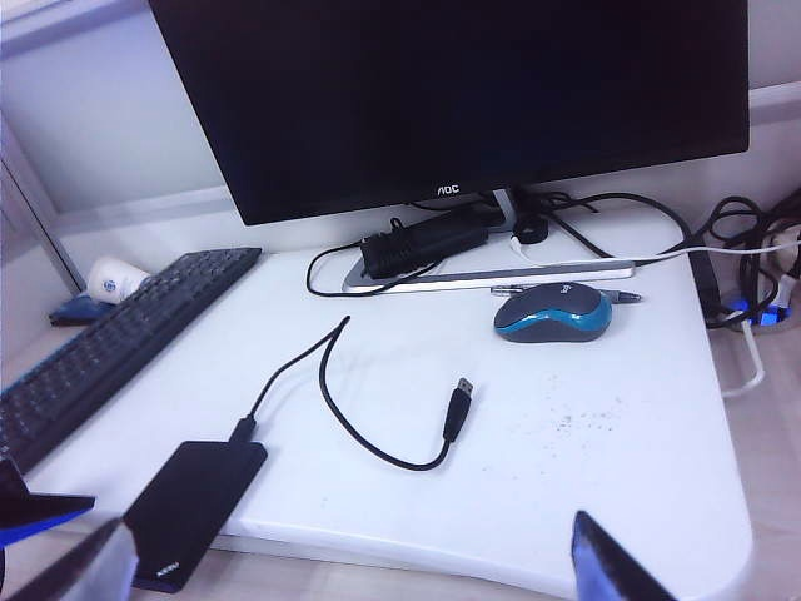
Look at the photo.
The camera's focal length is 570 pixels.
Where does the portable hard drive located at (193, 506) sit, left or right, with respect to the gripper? Left
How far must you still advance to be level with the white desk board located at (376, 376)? 32.8cm
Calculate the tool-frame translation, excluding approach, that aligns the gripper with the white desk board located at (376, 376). 2.6cm left, 23.8cm down
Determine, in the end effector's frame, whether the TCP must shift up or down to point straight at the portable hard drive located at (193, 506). Down
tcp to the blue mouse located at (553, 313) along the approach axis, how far 32.5cm
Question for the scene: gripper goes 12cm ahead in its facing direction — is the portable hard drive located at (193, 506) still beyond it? Yes
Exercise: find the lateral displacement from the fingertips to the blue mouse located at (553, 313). 12.0cm right
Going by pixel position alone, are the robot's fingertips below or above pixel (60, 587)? Above
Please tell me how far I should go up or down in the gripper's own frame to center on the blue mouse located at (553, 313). 16.8cm down
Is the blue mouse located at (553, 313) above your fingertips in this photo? Yes
